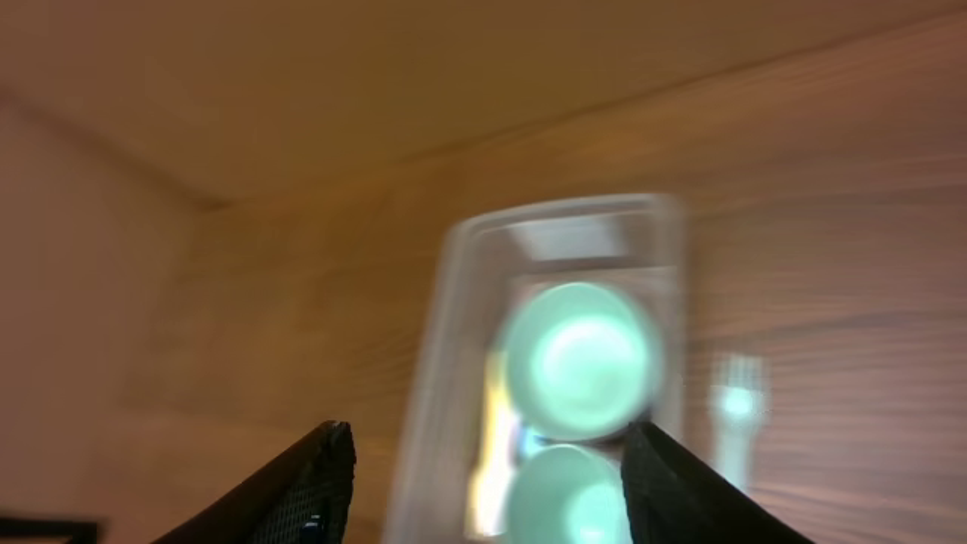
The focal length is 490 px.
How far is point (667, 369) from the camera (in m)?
0.386
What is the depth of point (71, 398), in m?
0.792
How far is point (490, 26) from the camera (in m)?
0.470
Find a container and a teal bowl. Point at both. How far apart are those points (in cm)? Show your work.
Container: pixel (596, 239), depth ≈ 40.7 cm
Teal bowl: pixel (582, 339), depth ≈ 41.5 cm
Gap in the image plane ≈ 8.4 cm
Depth gap = 41.5 - 40.7 = 0.8 cm
Distance = sqrt(gap in the image plane^2 + depth gap^2) = sqrt(8.4^2 + 0.8^2) = 8.4 cm
